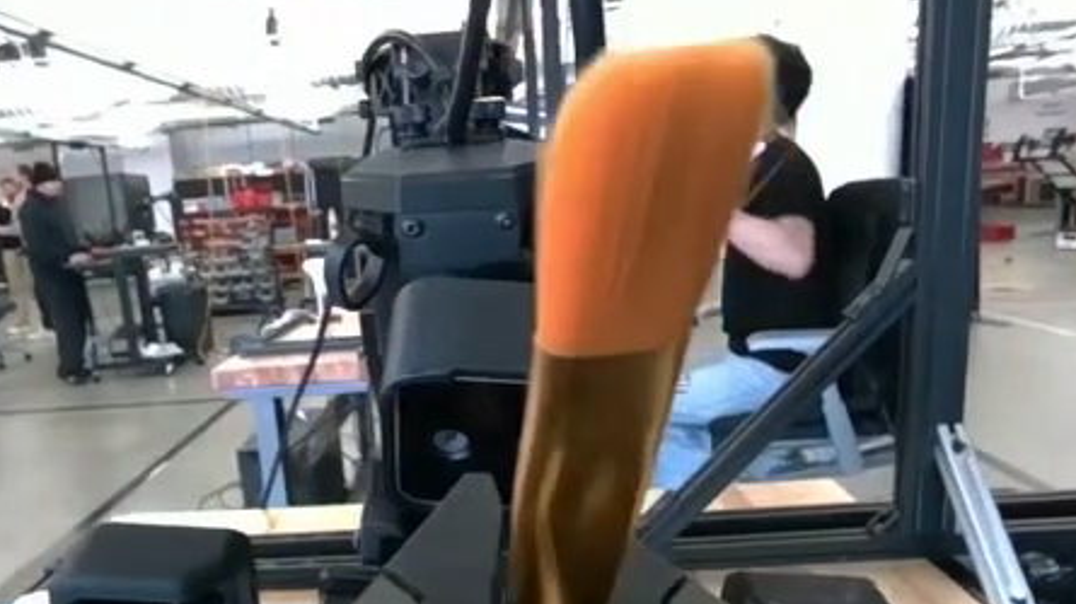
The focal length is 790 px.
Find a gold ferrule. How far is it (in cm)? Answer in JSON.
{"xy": [554, 561], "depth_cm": 7.1}
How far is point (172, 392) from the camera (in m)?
4.895
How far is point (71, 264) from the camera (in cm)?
473.1
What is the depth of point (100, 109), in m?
4.710
